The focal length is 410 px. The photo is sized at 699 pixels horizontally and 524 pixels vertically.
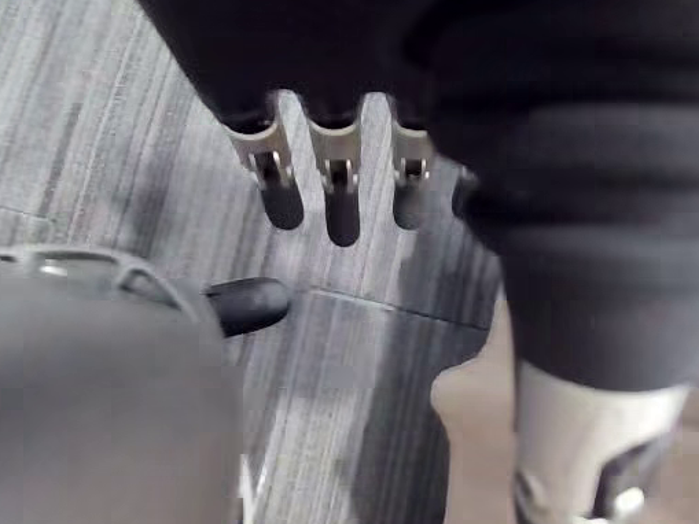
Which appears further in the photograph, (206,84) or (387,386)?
(387,386)

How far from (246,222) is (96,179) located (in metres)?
0.199

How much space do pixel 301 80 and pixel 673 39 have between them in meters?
0.064

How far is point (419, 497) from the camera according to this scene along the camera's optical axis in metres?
0.550

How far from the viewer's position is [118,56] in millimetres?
617

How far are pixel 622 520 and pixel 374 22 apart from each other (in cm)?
9.5

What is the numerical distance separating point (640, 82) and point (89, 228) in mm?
656

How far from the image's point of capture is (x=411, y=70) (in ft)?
0.229

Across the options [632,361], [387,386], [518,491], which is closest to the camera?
[632,361]

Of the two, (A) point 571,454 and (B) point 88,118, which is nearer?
(A) point 571,454

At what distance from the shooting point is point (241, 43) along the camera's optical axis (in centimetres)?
8.2

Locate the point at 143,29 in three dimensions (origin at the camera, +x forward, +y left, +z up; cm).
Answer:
(62.6, 28.0, 31.8)

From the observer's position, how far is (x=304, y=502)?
21.29 inches

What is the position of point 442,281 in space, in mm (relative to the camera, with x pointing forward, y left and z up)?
(598, -138, -30)

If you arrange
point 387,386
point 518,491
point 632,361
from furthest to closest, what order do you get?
1. point 387,386
2. point 518,491
3. point 632,361

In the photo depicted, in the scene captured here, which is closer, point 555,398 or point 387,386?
point 555,398

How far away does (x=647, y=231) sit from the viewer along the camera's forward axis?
0.161 feet

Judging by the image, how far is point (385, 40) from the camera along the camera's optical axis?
6.8cm

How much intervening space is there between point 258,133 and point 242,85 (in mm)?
38

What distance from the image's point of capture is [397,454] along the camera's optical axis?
55.9 cm

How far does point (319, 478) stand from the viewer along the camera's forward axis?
54.8 centimetres

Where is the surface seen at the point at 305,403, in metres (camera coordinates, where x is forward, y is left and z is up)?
(0.566, 0.060, -0.196)
